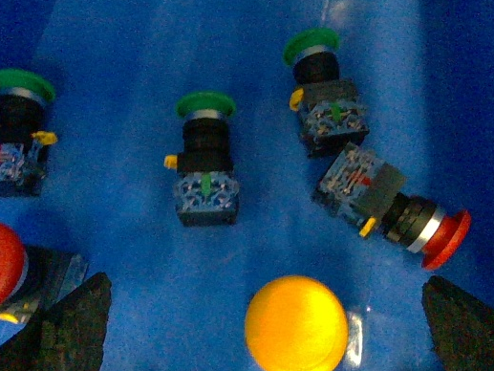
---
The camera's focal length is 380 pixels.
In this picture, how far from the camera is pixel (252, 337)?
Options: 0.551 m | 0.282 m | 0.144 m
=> 0.144 m
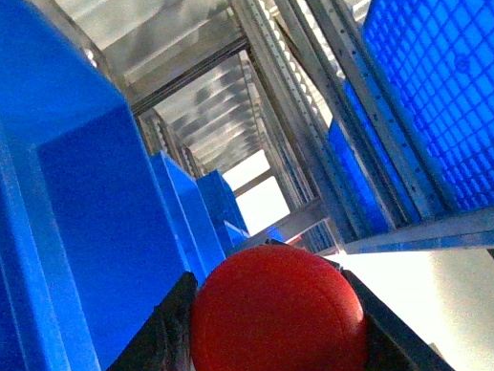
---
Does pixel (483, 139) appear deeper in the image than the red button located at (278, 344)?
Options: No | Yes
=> Yes
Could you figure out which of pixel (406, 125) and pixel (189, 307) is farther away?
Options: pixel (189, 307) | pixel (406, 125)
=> pixel (406, 125)
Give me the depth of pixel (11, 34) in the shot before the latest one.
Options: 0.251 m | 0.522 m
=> 0.251 m
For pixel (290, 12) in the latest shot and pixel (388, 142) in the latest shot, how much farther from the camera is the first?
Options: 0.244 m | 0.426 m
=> 0.244 m
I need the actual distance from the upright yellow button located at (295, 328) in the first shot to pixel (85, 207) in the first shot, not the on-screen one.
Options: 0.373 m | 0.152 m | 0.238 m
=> 0.152 m
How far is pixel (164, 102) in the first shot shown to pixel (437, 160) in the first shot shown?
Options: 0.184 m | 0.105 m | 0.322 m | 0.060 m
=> 0.184 m
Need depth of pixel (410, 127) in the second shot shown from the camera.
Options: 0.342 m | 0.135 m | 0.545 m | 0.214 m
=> 0.545 m
